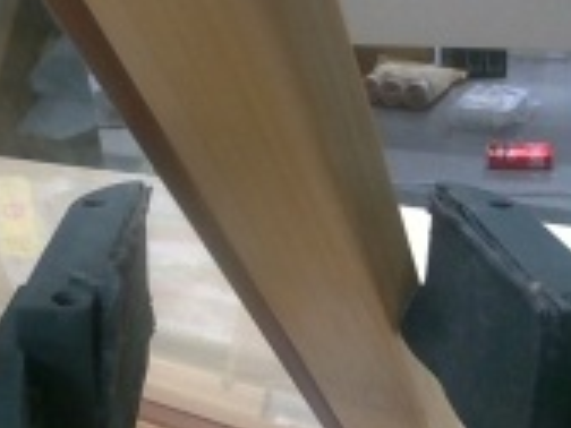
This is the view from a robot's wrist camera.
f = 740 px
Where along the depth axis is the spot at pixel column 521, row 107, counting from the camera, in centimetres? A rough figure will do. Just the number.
195
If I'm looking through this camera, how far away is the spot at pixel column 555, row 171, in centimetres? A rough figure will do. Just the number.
168
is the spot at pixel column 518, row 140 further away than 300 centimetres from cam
No
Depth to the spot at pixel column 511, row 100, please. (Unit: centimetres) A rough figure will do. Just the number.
197
